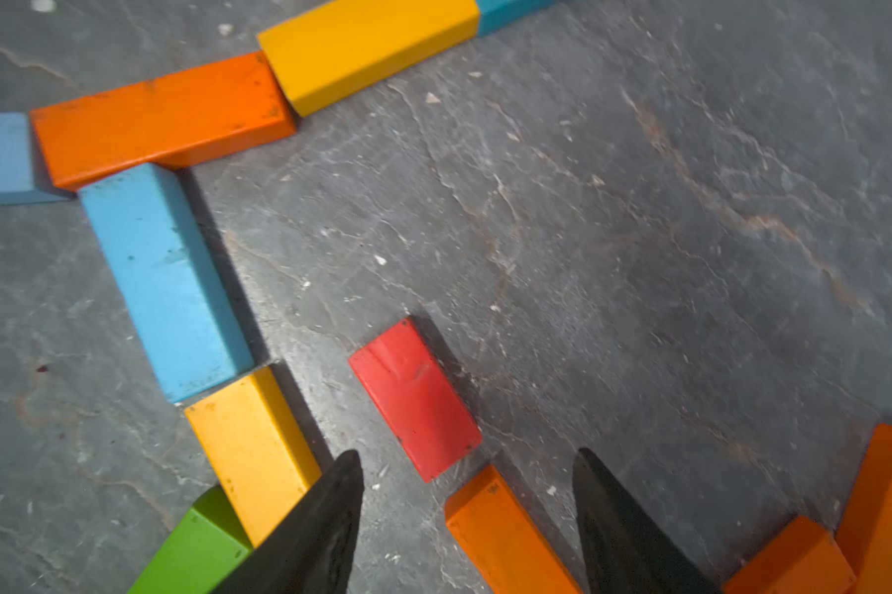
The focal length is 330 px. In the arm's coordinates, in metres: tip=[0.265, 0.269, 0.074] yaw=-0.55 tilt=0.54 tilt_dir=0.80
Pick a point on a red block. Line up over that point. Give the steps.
Red block: at (415, 398)
Where the gripper would land: (454, 420)
Error right in the picture ≈ -0.017 m
Error up in the picture ≈ 0.009 m
Picture right, in the arm's axes = (cos(yaw), sin(yaw)) = (cos(-0.55), sin(-0.55)) = (0.853, -0.523)
Picture up, in the arm's axes = (-sin(yaw), cos(yaw)) = (0.523, 0.853)
Move = error right × picture right + error up × picture up = -0.017 × (0.853, -0.523) + 0.009 × (0.523, 0.853) = (-0.010, 0.017) m
New position = tip + move = (0.265, 0.269) + (-0.010, 0.017) = (0.255, 0.286) m
Length of the move = √((-0.010)² + 0.017²) = 0.01972 m
Lined up before moving (within 0.02 m)? 0.01972 < 0.02, so yes
